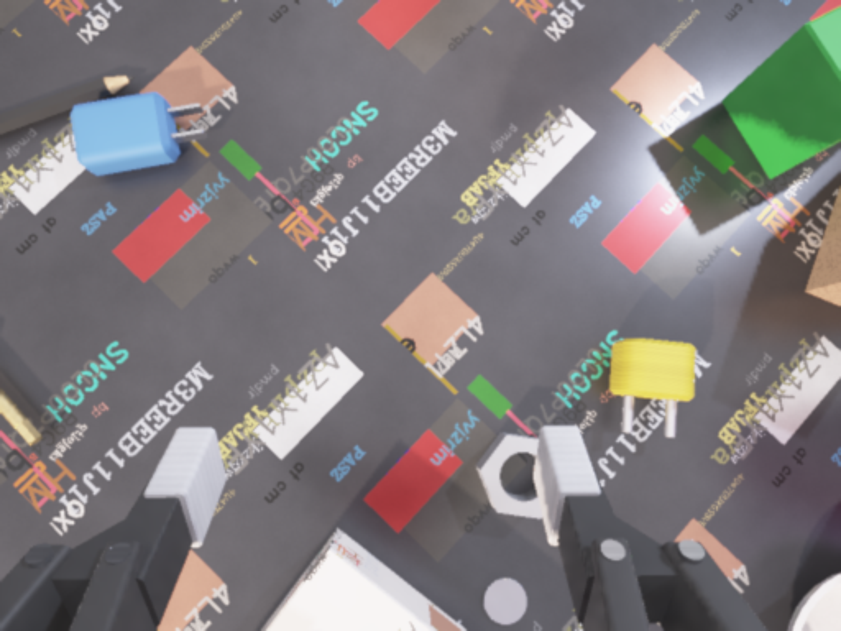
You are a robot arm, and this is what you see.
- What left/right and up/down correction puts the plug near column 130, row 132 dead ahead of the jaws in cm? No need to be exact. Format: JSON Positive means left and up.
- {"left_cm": 12, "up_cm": 4}
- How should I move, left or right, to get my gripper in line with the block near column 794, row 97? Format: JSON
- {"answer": "right"}
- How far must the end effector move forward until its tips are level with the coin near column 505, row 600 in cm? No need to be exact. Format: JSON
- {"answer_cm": 4}
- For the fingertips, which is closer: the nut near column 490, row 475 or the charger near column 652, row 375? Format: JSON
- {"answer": "nut"}
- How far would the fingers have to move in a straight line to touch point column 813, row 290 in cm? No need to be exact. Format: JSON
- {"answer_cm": 24}
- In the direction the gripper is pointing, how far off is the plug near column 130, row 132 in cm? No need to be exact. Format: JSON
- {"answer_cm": 16}
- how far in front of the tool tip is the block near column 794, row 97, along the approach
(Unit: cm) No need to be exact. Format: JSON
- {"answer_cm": 15}
